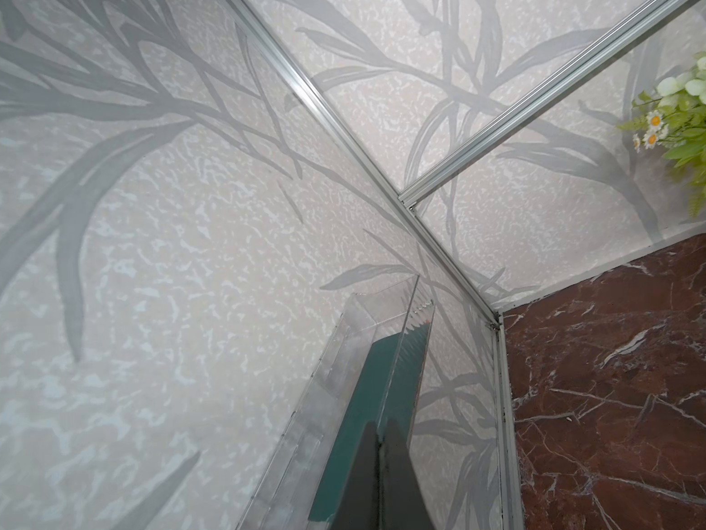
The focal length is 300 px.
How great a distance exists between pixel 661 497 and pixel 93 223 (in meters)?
0.710

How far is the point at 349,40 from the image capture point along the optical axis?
0.574m

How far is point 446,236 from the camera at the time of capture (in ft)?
2.431

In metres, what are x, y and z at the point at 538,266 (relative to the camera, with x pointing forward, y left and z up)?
(0.712, -0.455, -0.003)

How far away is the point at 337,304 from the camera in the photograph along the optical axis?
18.65 inches

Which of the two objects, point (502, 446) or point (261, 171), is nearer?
point (261, 171)

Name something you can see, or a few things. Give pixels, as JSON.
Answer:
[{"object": "clear bin", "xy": [363, 348]}]

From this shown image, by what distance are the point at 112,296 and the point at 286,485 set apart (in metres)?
0.238

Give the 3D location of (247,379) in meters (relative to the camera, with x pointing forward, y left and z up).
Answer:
(0.339, 0.112, -0.115)

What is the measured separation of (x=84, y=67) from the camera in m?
0.359

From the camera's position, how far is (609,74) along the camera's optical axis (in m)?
0.482

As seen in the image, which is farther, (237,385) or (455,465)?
(455,465)

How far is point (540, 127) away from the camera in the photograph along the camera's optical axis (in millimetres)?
555

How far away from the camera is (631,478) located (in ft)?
1.287

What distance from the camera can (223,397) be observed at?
0.316m

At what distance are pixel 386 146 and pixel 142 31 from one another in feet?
1.408

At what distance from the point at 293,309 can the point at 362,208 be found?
291 millimetres

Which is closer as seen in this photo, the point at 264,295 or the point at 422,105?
the point at 264,295
